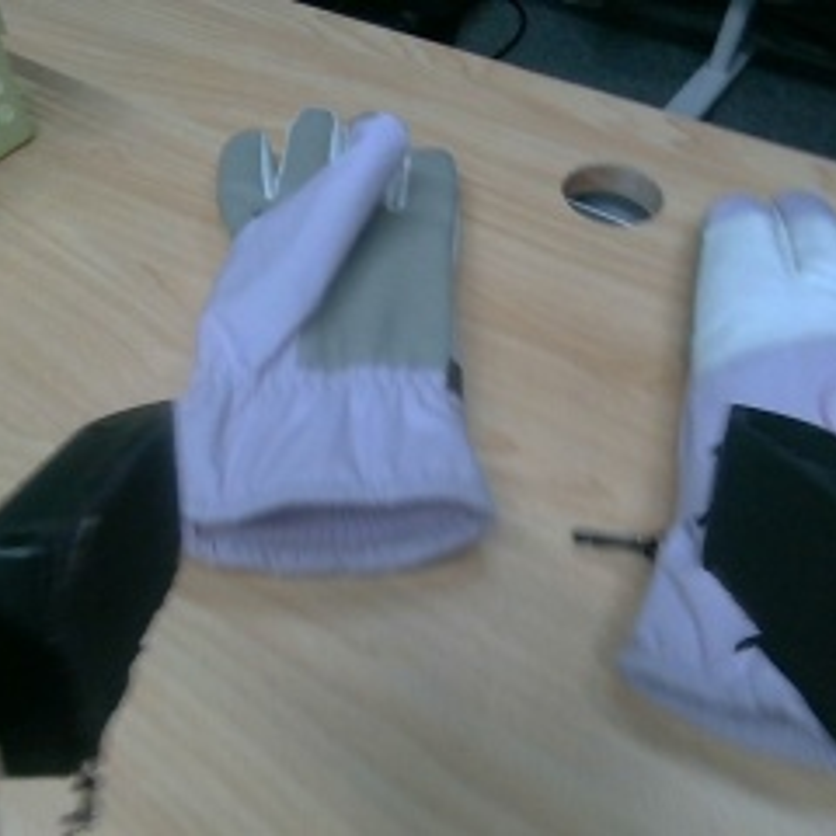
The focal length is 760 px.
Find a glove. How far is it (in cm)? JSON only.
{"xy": [329, 475], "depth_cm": 23.6}
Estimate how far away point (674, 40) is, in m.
1.685
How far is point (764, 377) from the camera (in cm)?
26.0
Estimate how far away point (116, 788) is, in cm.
21.8
